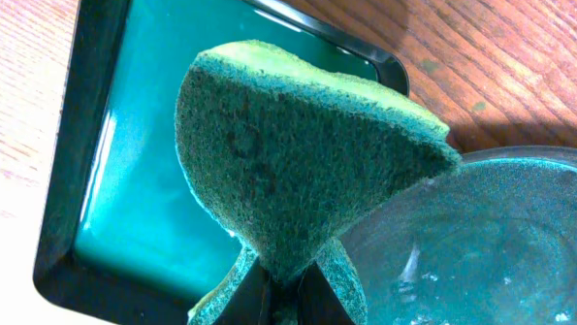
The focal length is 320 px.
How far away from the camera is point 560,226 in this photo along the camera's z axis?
263mm

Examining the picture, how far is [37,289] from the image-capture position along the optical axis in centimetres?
23.9

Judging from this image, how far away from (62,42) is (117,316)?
0.710 feet

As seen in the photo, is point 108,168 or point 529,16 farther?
point 108,168

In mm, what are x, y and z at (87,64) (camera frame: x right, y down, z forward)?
(-122, -60, 188)

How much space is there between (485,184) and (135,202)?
28.1cm

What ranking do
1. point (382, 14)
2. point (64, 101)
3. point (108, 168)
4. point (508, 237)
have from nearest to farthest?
1. point (64, 101)
2. point (382, 14)
3. point (108, 168)
4. point (508, 237)

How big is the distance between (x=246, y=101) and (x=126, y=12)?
17.9 cm

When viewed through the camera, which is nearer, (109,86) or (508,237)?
(109,86)

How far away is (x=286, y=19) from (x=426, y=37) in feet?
0.311

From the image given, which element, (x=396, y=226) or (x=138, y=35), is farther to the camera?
(x=396, y=226)

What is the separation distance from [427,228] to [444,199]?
2.9cm

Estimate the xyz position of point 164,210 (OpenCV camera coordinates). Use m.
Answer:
(-0.103, 0.039, 0.259)

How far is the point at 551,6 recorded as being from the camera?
0.204 m

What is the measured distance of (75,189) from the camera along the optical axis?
235 mm

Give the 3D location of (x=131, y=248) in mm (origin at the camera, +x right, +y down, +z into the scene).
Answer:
(-138, 76, 273)

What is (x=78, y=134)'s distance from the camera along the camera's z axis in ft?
0.691

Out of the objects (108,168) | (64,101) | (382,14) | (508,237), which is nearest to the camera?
(64,101)

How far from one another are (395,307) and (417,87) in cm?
20.2

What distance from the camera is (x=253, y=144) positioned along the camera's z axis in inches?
2.94

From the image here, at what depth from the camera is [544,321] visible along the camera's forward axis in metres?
0.300

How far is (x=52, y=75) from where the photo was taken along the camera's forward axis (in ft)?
0.723

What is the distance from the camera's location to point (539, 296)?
29.0 centimetres
